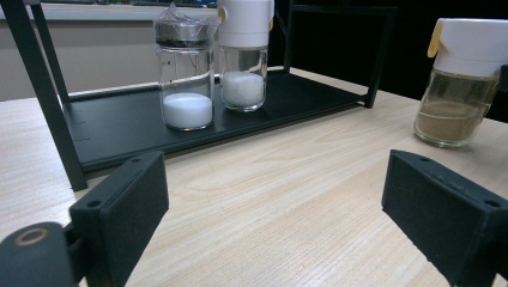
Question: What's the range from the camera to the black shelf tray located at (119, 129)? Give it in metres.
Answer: Approx. 0.276 m.

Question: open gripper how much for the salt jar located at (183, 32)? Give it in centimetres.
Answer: Approx. 5.3 cm.

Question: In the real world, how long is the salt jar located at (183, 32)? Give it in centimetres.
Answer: Approx. 10.9 cm.

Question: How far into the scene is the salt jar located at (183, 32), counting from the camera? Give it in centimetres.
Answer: Approx. 23.6 cm.

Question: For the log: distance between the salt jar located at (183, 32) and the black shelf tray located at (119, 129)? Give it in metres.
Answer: Approx. 0.124 m.

